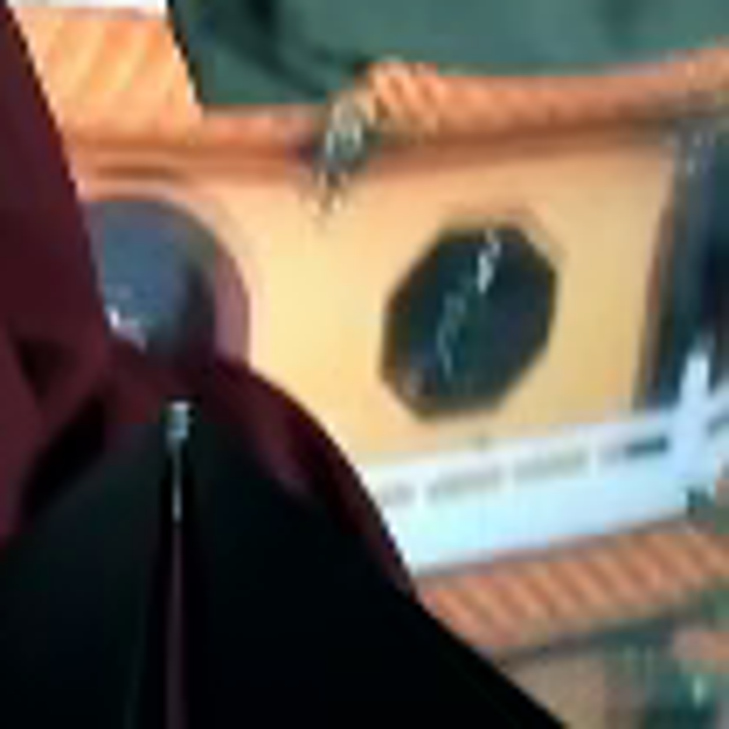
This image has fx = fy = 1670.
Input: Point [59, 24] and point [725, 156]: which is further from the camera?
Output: point [725, 156]
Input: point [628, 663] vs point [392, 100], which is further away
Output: point [628, 663]
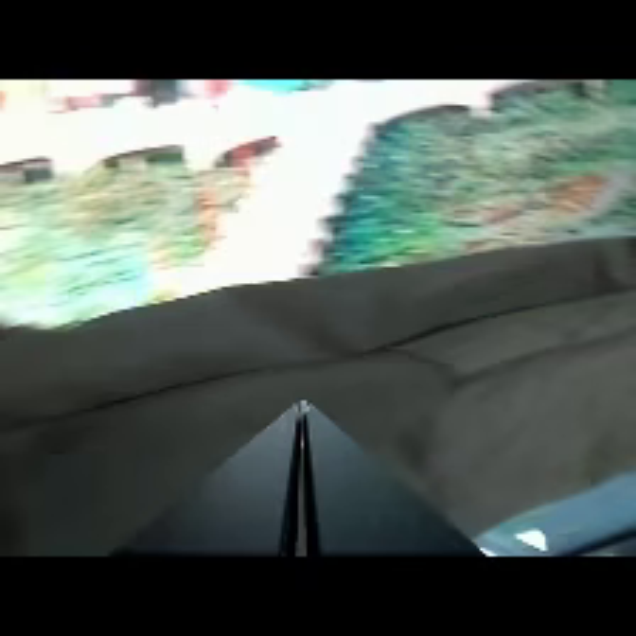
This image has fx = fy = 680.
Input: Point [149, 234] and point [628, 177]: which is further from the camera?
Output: point [628, 177]
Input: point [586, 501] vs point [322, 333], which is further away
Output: point [586, 501]
